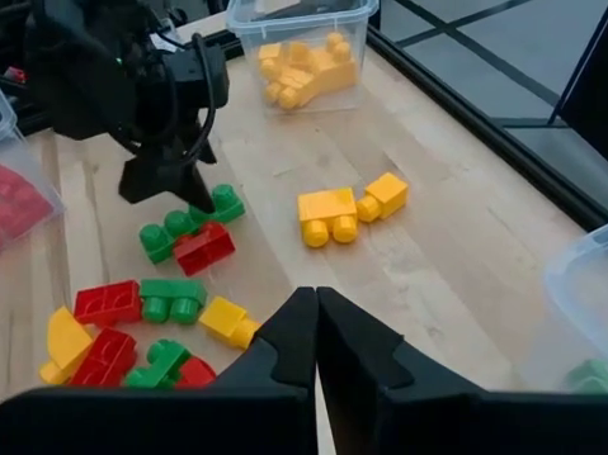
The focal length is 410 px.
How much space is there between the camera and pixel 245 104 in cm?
64.0

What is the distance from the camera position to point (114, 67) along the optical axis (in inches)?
11.20

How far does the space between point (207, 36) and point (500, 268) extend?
2.091ft

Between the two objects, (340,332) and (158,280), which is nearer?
(340,332)

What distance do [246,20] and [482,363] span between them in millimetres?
491

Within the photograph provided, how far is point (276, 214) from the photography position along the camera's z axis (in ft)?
1.634

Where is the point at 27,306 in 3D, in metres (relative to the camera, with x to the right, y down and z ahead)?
(-0.322, 0.092, 0.454)

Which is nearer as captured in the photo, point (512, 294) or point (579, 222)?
point (512, 294)

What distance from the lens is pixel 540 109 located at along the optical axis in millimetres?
1763

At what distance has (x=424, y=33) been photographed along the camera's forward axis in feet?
7.299

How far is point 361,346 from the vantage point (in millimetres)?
71

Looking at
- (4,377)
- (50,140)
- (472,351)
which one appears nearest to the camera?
(472,351)

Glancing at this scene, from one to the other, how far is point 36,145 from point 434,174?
0.615m

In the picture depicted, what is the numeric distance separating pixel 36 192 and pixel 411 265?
1.515 feet

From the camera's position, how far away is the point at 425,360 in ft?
0.221

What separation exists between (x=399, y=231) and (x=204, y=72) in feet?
0.865

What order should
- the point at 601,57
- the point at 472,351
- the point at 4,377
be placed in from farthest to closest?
the point at 601,57 > the point at 4,377 > the point at 472,351

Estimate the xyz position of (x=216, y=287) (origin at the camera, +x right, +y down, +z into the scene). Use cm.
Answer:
(-9.6, 6.5, 44.5)

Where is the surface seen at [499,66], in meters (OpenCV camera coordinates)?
(0.916, -0.758, 1.977)

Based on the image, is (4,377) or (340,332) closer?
(340,332)

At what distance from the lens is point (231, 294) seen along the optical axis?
17.22 inches

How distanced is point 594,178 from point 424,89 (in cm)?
125.0

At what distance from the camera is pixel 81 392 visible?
33 mm
